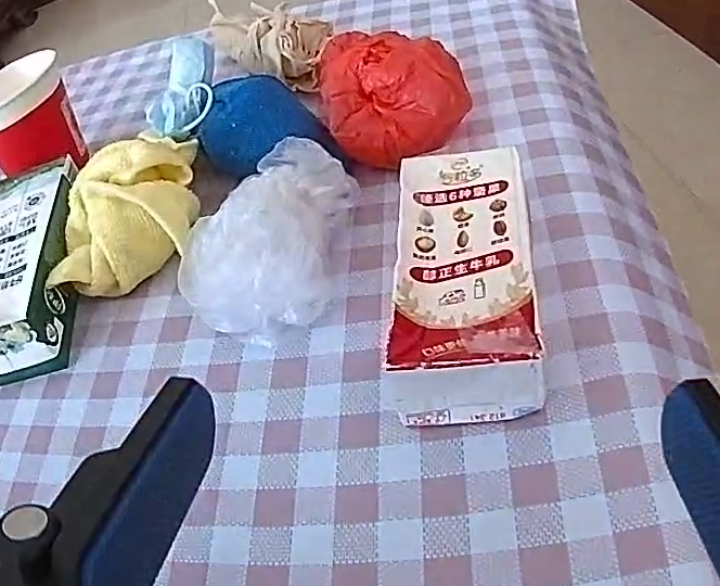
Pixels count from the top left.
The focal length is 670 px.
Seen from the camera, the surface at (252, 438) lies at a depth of two hundred forty-two millimetres.
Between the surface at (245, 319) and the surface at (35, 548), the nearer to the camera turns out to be the surface at (35, 548).
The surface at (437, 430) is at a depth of two hundred twenty-six millimetres.
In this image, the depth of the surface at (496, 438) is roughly two hundred eighteen millimetres.
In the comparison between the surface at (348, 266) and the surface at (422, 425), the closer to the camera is the surface at (422, 425).
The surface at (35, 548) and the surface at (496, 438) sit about one hundred sixty-nine millimetres from each other.
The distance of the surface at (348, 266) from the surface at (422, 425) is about eighty-nine millimetres.
